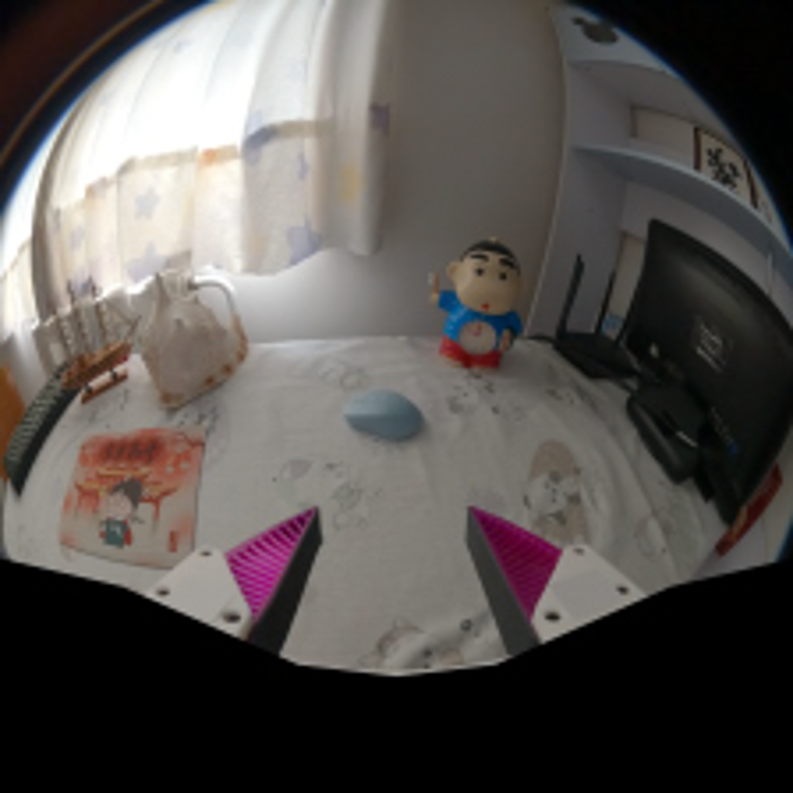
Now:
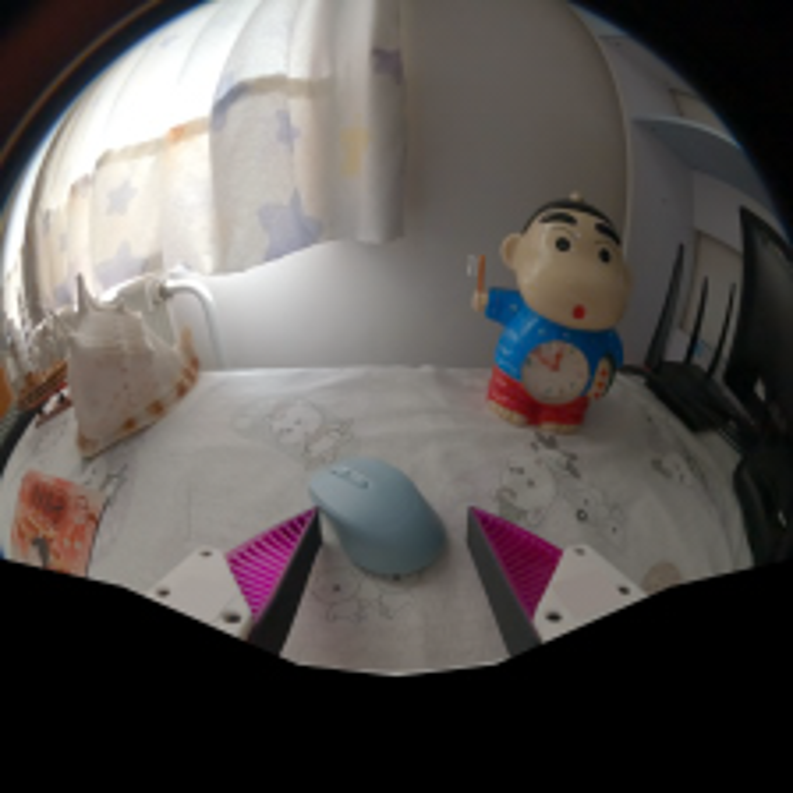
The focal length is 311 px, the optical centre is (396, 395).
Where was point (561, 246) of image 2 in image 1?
[478, 272]
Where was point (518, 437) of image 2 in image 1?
[458, 373]
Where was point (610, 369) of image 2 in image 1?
[511, 335]
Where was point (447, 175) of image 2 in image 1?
[414, 201]
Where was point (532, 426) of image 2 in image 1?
[466, 368]
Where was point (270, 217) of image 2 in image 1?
[293, 235]
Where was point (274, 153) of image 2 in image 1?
[295, 187]
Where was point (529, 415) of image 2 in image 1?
[464, 361]
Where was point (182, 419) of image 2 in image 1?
[250, 374]
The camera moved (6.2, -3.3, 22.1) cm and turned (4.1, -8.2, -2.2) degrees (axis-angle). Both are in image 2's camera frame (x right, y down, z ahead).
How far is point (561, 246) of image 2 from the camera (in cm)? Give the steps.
In image 1: (478, 272)
Lens distortion: too large to triangulate
Depth by eye: about 18.8 cm
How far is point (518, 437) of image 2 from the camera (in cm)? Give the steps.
In image 1: (458, 373)
Lens distortion: small
Without the rotation = (458, 373) rotated by (-4.1, 8.2, 2.2) degrees = (506, 398)
Shift in y = 398 - 437 = -39 px
Pixels from centre = 398 - 395 = 3 px
Depth = (focal length * move down - pixels from centre * move ahead) / shift = (311 * (-3.3) - 3 * 22.1) / (-39) = (-1026.3 - 66.3) / (-39) = -1092.6 / (-39) = 28.0 cm
